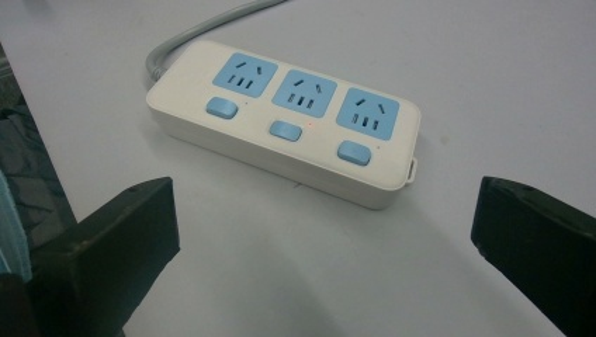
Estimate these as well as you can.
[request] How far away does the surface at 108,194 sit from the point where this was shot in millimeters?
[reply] approx. 186 mm
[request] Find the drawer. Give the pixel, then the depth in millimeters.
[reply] no drawer visible
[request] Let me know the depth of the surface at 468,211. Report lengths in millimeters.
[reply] approx. 191 mm
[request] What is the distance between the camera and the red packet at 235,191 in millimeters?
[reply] not in this picture
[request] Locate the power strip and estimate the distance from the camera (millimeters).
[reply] 284,120, 184 mm
